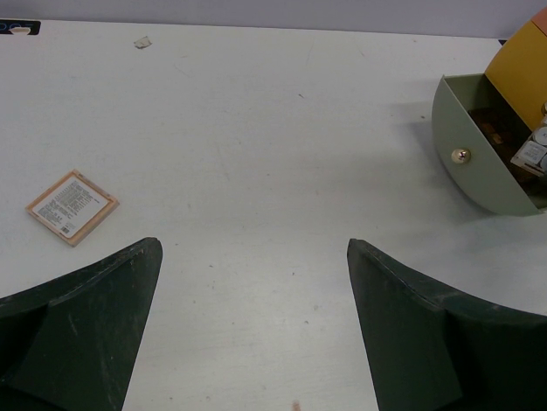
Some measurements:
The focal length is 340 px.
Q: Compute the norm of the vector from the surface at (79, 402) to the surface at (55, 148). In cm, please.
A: 42.2 cm
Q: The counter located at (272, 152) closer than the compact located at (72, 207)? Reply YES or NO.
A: NO
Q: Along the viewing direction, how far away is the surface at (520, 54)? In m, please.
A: 0.443 m
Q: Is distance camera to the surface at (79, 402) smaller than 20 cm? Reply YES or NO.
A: YES
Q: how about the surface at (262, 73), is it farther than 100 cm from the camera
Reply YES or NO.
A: NO
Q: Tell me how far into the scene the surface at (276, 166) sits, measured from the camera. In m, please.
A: 0.469 m
